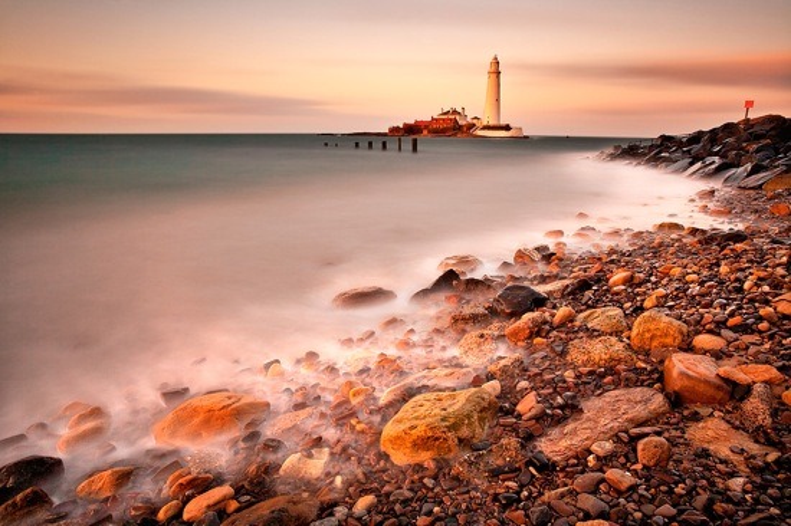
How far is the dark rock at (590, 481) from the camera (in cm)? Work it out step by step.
Endpoints: (573, 481), (602, 481)
Real size ≈ 13.9 cm
Size in the image = 602 − 573 = 29 px
Focal length ≈ 450 px
Depth = focal length × real size / size in the image = 450 × 13.9 / 29 = 215.7 cm
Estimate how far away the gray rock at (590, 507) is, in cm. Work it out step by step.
Endpoints: (577, 495), (607, 513)
Real size ≈ 15.4 cm
Size in the image = √((607 − 577)² + (513 − 495)²) = 35 px
Depth = focal length × real size / size in the image = 450 × 15.4 / 35 = 198.0 cm
